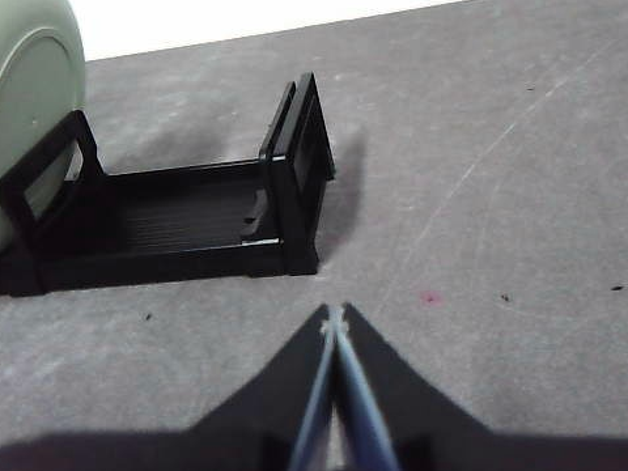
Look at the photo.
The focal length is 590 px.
depth to the spot at pixel (403,92):
52.6 centimeters
farther one between the spot at pixel (349,127) and the spot at pixel (420,237):
the spot at pixel (349,127)
the spot at pixel (143,313) observed depth:
34.8 centimeters
